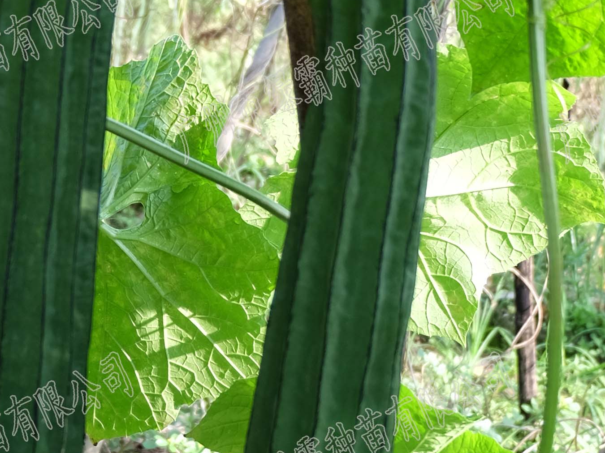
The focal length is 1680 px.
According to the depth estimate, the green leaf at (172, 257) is 0.754 m from the camera.
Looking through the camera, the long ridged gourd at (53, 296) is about 0.451 m away.
